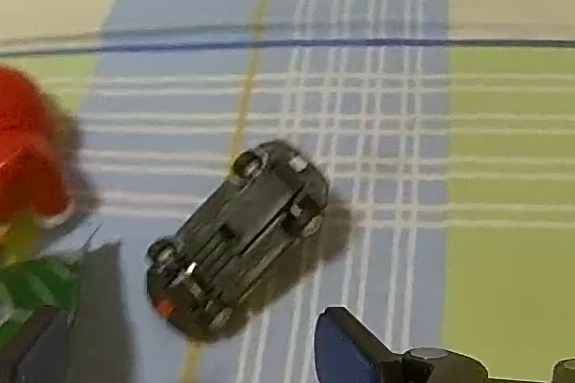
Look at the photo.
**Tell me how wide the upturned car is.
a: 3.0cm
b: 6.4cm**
a

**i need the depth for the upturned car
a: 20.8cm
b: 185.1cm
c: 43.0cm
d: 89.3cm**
a

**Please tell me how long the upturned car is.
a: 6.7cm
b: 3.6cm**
a

